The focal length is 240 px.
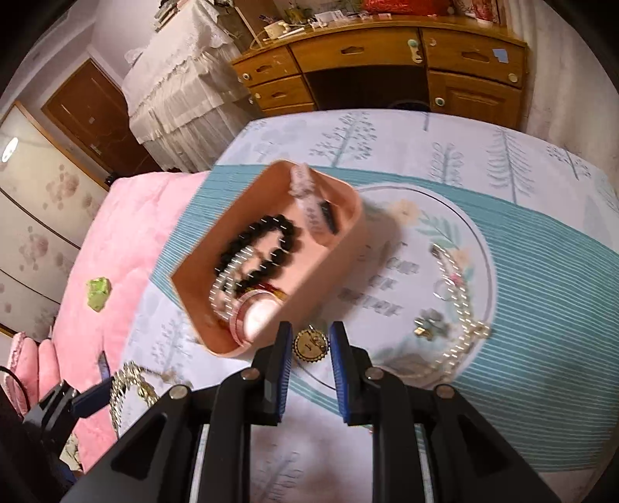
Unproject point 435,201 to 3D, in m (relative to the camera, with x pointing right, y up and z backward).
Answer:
(0.118, 0.061, -0.197)

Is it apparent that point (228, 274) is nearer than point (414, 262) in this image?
No

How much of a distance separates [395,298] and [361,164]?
0.158m

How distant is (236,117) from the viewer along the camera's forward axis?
1.024 meters

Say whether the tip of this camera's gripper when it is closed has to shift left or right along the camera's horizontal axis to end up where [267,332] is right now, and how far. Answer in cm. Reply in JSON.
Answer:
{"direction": "left", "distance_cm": 3.2}

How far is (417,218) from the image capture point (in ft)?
0.648

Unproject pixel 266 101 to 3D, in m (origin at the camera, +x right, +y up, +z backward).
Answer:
(-0.216, 0.804, -0.939)

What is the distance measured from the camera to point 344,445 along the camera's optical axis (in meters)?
0.142

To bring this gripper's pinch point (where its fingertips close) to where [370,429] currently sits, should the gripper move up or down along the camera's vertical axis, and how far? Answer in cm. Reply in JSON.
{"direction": "down", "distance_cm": 8.5}

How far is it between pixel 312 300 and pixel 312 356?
0.072 m

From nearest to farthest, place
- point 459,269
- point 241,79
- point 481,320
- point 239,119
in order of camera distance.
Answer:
1. point 481,320
2. point 459,269
3. point 241,79
4. point 239,119

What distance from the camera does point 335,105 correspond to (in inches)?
35.56

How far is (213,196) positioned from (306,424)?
32.8 cm

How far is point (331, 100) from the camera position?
34.26 inches

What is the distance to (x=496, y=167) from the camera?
0.182 m

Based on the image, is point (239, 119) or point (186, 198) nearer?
point (186, 198)

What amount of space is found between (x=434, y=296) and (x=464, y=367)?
6.1cm

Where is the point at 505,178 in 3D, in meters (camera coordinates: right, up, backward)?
(0.205, 0.092, -0.174)

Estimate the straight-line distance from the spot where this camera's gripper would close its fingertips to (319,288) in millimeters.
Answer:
56

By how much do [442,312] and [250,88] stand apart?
3.976 feet

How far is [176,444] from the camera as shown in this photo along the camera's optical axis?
42 mm

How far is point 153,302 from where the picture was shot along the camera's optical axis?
294 mm

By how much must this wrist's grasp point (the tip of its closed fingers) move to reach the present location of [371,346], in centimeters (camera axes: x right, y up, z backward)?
(4.6, -2.5, -4.0)

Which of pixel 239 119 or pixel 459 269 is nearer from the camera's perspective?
pixel 459 269

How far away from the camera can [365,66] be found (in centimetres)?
59.8

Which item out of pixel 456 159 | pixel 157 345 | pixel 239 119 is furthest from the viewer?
pixel 239 119

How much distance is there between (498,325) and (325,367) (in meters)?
0.143
